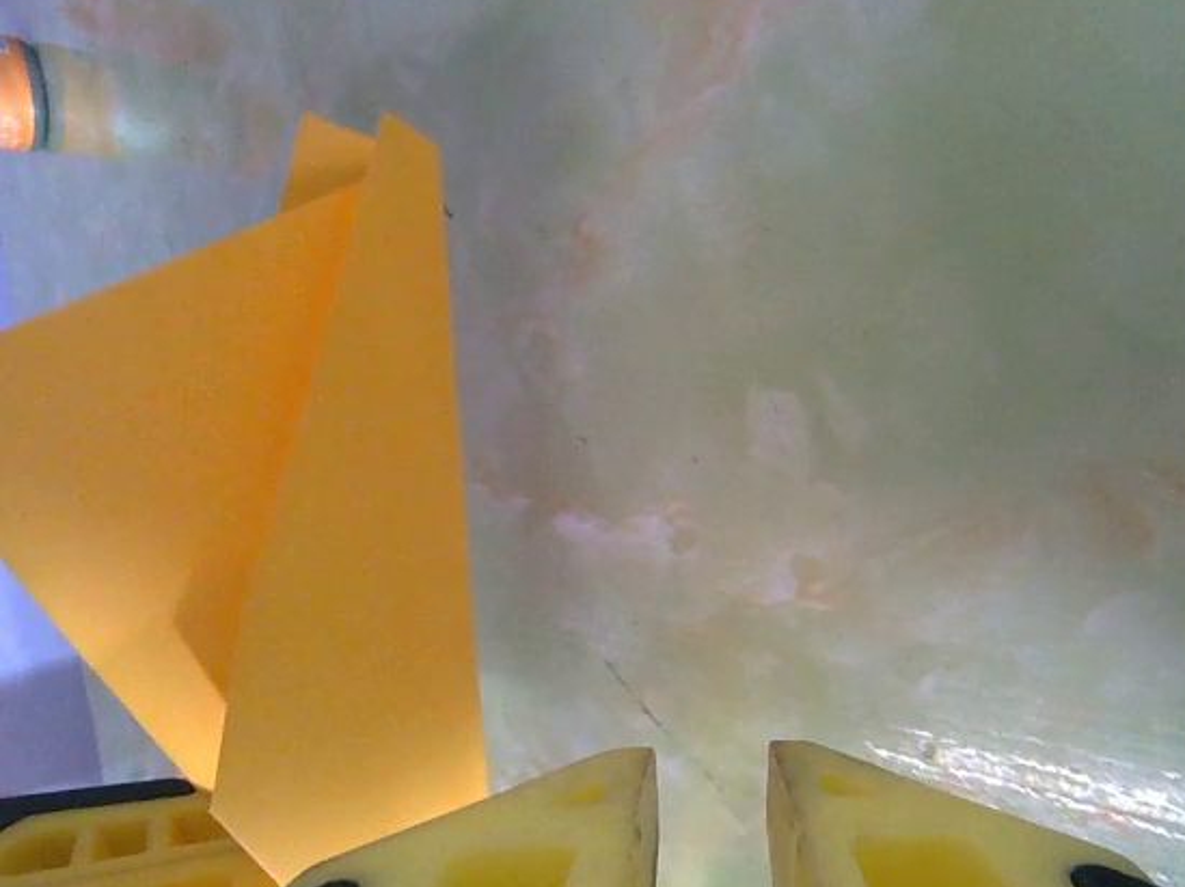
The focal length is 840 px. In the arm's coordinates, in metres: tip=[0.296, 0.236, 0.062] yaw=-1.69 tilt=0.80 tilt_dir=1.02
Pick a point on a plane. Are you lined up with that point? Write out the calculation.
Plane: at (281, 521)
Going straight down, the gripper lands at: (930, 659)
Gap right in the image ≈ -0.065 m
Gap up in the image ≈ 0.025 m
Image right, in the arm's axes = (cos(yaw), sin(yaw)) = (cos(-1.69), sin(-1.69)) = (-0.119, -0.993)
Image up, in the arm's axes = (-sin(yaw), cos(yaw)) = (0.993, -0.119)
Move = gap right * image right + gap up * image up = -0.065 * (-0.119, -0.993) + 0.025 * (0.993, -0.119) = (0.033, 0.062) m
Target = tip + move = (0.296, 0.236) + (0.033, 0.062) = (0.329, 0.298) m
Distance to move = sqrt(0.033^2 + 0.062^2) = 0.070 m
Lined up (within 0.02 m)? 0.070 >= 0.02, so no
